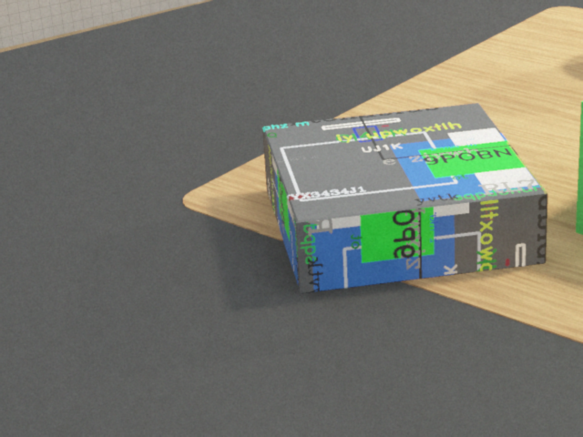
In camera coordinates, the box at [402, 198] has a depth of 27 inches.
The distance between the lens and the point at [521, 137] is 34 inches.
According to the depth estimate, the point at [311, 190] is 28 inches from the camera.
